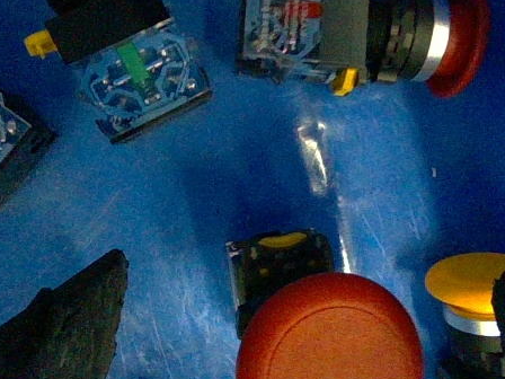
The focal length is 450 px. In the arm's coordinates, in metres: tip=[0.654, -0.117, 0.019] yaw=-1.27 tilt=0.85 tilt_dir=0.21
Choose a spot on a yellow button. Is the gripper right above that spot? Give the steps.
Yellow button: pixel (484, 288)
Where the gripper would land: (308, 269)
Gap right in the picture ≈ 0.065 m
Gap up in the picture ≈ -0.001 m
Picture right, in the arm's axes = (cos(yaw), sin(yaw)) = (cos(-1.27), sin(-1.27)) = (0.296, -0.955)
Picture up, in the arm's axes = (-sin(yaw), cos(yaw)) = (0.955, 0.296)
Move = gap right × picture right + gap up × picture up = 0.065 × (0.296, -0.955) + (-0.001) × (0.955, 0.296) = (0.018, -0.062) m
Goal = tip + move = (0.654, -0.117) + (0.018, -0.062) = (0.672, -0.179) m
Distance to move = √(0.018² + (-0.062)²) = 0.065 m
Lined up (within 0.02 m)? 0.065 ≥ 0.02, so no
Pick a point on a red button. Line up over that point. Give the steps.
Red button: pixel (328, 359)
Where the gripper would land: (308, 269)
Gap right in the picture ≈ 0.002 m
Gap up in the picture ≈ -0.018 m
Picture right, in the arm's axes = (cos(yaw), sin(yaw)) = (cos(-1.27), sin(-1.27)) = (0.296, -0.955)
Picture up, in the arm's axes = (-sin(yaw), cos(yaw)) = (0.955, 0.296)
Move = gap right × picture right + gap up × picture up = 0.002 × (0.296, -0.955) + (-0.018) × (0.955, 0.296) = (-0.017, -0.007) m
Goal = tip + move = (0.654, -0.117) + (-0.017, -0.007) = (0.637, -0.124) m
Distance to move = √((-0.017)² + (-0.007)²) = 0.018 m
Already lined up (within 0.02 m)? 0.018 < 0.02, so yes
